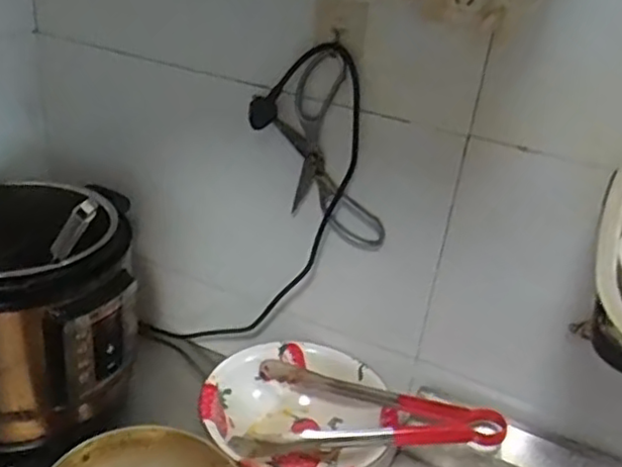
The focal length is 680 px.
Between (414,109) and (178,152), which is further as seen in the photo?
(178,152)

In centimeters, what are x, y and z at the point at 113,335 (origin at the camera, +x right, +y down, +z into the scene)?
(-22.2, 11.4, 75.8)

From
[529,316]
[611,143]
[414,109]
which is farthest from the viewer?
[529,316]

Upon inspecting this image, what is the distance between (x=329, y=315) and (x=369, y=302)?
0.062m

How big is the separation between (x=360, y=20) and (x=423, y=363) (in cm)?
40.6

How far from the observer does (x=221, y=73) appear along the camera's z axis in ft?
2.582

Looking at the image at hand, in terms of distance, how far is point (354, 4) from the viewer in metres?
0.682

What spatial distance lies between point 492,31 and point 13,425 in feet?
2.137

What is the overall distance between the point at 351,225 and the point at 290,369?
20.4cm

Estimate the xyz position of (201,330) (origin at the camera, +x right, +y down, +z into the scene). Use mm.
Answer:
(-156, 138, 966)

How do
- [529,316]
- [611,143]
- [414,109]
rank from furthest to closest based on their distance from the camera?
[529,316] > [414,109] > [611,143]

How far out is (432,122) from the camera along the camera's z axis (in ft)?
2.331

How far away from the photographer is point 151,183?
0.904 metres

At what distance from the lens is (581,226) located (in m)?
0.750

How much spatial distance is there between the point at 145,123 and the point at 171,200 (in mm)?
106

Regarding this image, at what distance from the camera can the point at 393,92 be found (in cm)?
70.8

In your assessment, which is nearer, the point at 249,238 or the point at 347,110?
the point at 347,110

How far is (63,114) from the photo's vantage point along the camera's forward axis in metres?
0.917

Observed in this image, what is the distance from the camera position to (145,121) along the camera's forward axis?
86.5 cm

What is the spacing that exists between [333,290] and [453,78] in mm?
308

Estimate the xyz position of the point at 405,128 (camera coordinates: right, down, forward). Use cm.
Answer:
(9.9, -11.0, 72.5)

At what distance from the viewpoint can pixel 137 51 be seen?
2.707 feet

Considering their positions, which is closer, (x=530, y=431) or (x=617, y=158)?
(x=617, y=158)
